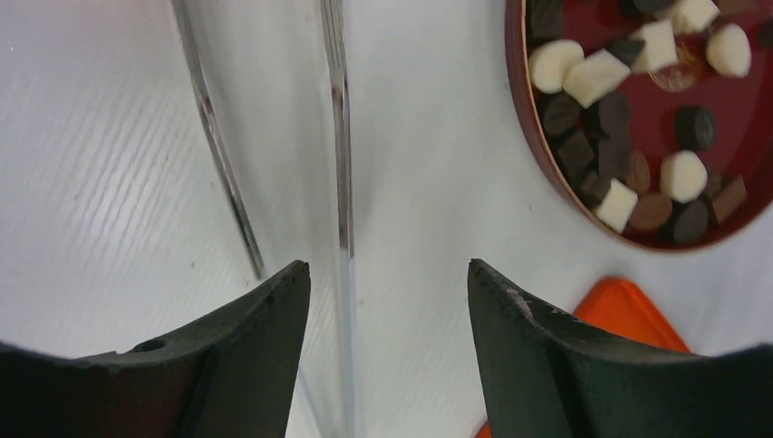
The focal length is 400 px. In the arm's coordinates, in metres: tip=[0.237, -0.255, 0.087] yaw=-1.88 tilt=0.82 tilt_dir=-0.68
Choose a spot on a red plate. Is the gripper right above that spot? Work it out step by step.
Red plate: pixel (739, 98)
Where the gripper would land: (339, 237)
Error right in the picture ~ 0.321 m
Error up in the picture ~ 0.091 m
Picture right, in the arm's axes = (cos(yaw), sin(yaw)) = (cos(-1.88), sin(-1.88)) = (-0.304, -0.953)
Picture up, in the arm's axes = (-sin(yaw), cos(yaw)) = (0.953, -0.304)
Move = error right * picture right + error up * picture up = 0.321 * (-0.304, -0.953) + 0.091 * (0.953, -0.304) = (-0.011, -0.334) m
Goal = tip + move = (0.237, -0.255) + (-0.011, -0.334) = (0.226, -0.589) m
Distance to move = sqrt((-0.011)**2 + (-0.334)**2) = 0.334 m
Lined up (within 0.02 m)? 0.334 >= 0.02, so no
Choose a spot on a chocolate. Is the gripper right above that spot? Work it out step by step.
Chocolate: pixel (696, 122)
Where the gripper would land: (339, 237)
Error right in the picture ~ 0.254 m
Error up in the picture ~ 0.069 m
Picture right, in the arm's axes = (cos(yaw), sin(yaw)) = (cos(-1.88), sin(-1.88)) = (-0.304, -0.953)
Picture up, in the arm's axes = (-sin(yaw), cos(yaw)) = (0.953, -0.304)
Move = error right * picture right + error up * picture up = 0.254 * (-0.304, -0.953) + 0.069 * (0.953, -0.304) = (-0.011, -0.263) m
Goal = tip + move = (0.237, -0.255) + (-0.011, -0.263) = (0.226, -0.518) m
Distance to move = sqrt((-0.011)**2 + (-0.263)**2) = 0.263 m
Lined up (within 0.02 m)? 0.263 >= 0.02, so no
